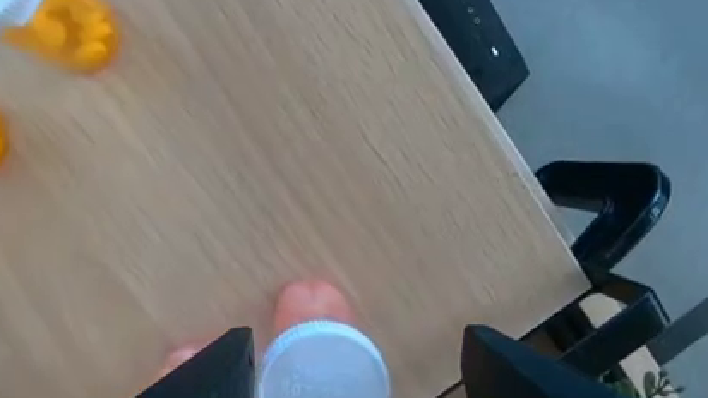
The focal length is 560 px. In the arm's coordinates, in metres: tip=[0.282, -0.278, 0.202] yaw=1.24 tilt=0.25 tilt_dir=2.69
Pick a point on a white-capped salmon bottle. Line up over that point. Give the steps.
White-capped salmon bottle: at (324, 385)
Where the gripper would land: (342, 290)
Error right in the image: about -0.007 m
Error up in the image: about -0.020 m
Image right, in the arm's axes = (cos(yaw), sin(yaw)) = (cos(1.24), sin(1.24)) = (0.325, 0.946)
Image up, in the arm's axes = (-sin(yaw), cos(yaw)) = (-0.946, 0.325)
Move = error right * image right + error up * image up = -0.007 * (0.325, 0.946) + (-0.020) * (-0.946, 0.325) = (0.017, -0.013) m
Goal = tip + move = (0.282, -0.278) + (0.017, -0.013) = (0.299, -0.291) m
Length of the move = sqrt(0.017^2 + (-0.013)^2) = 0.021 m
Already lined up (within 0.02 m)? 0.021 >= 0.02, so no
